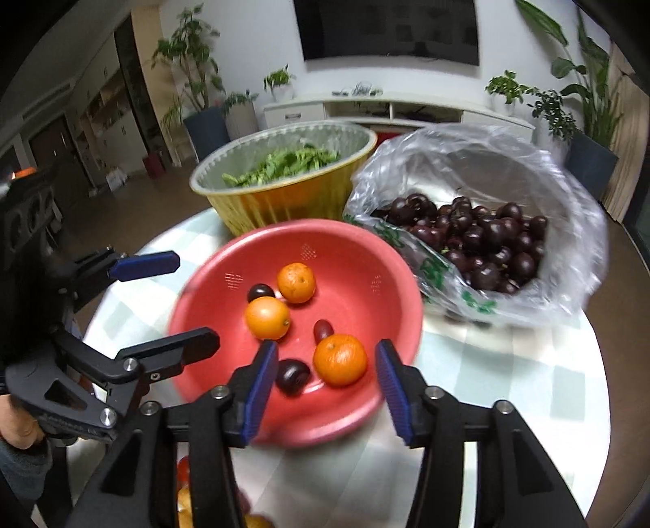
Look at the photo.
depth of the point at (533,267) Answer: 0.17 metres
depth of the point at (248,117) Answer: 1.67 metres
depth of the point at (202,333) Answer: 0.11 metres
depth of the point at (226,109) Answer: 1.58 metres
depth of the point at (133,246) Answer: 1.30 metres
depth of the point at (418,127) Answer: 1.38 metres
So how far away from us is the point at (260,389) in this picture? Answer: 0.08 metres
